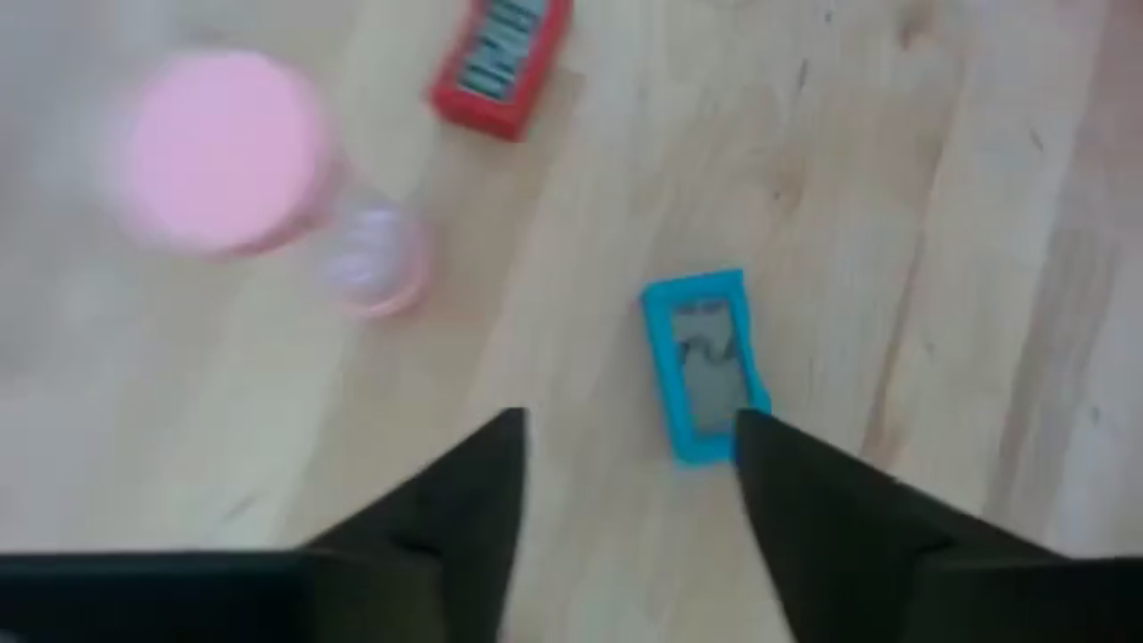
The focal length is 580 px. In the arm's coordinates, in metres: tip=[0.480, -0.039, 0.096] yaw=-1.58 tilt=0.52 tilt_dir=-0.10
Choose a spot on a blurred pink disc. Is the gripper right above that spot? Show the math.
Blurred pink disc: pixel (224, 152)
Spot straight below the gripper: (592, 427)
Error right in the image ≈ -0.082 m
Error up in the image ≈ 0.055 m
Image right, in the arm's axes = (cos(yaw), sin(yaw)) = (cos(-1.58), sin(-1.58)) = (-0.009, -1.000)
Image up, in the arm's axes = (-sin(yaw), cos(yaw)) = (1.000, -0.009)
Move = error right · image right + error up · image up = -0.082 · (-0.009, -1.000) + 0.055 · (1.000, -0.009) = (0.056, 0.082) m
New position = tip + move = (0.480, -0.039) + (0.056, 0.082) = (0.536, 0.043) m
Length of the move = √(0.056² + 0.082²) = 0.099 m
Lined up (within 0.02 m)? 0.099 ≥ 0.02, so no
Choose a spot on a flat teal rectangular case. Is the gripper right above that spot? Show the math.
Flat teal rectangular case: pixel (702, 363)
Spot straight below the gripper: (592, 427)
Error right in the image ≈ 0.039 m
Error up in the image ≈ 0.022 m
Image right, in the arm's axes = (cos(yaw), sin(yaw)) = (cos(-1.58), sin(-1.58)) = (-0.009, -1.000)
Image up, in the arm's axes = (-sin(yaw), cos(yaw)) = (1.000, -0.009)
Move = error right · image right + error up · image up = 0.039 · (-0.009, -1.000) + 0.022 · (1.000, -0.009) = (0.022, -0.039) m
New position = tip + move = (0.480, -0.039) + (0.022, -0.039) = (0.502, -0.078) m
Length of the move = √(0.022² + (-0.039)²) = 0.045 m
Lined up (within 0.02 m)? 0.045 ≥ 0.02, so no
